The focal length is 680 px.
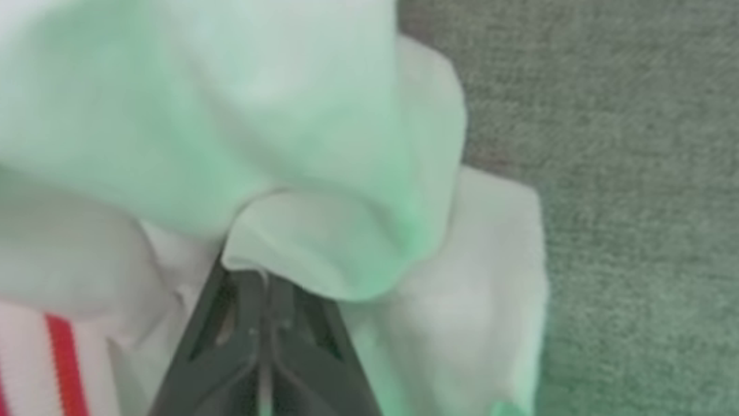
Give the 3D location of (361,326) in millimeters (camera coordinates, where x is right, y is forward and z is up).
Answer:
(-1, 91, -16)

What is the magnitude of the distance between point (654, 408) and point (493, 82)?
0.050m

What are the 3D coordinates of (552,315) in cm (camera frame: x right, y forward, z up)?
(2.5, 9.8, -1.5)

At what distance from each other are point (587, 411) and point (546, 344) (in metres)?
0.010

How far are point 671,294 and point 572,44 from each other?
0.123 feet

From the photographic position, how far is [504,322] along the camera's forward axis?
8.9 centimetres

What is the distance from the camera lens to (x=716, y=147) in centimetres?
10.0

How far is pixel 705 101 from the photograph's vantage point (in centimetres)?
10.1

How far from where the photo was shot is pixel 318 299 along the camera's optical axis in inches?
3.34

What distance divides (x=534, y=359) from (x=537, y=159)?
29 millimetres

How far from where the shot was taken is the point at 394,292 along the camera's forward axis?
9.0cm

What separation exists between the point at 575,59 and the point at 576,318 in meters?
0.037

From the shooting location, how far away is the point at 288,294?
0.273ft

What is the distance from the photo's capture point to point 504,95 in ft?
0.337

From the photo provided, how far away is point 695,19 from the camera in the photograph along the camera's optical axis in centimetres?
10.3

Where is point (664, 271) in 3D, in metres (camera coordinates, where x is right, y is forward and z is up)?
(0.039, 0.098, -0.008)

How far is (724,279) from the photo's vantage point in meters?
0.098

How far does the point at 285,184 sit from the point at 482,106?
0.037 m
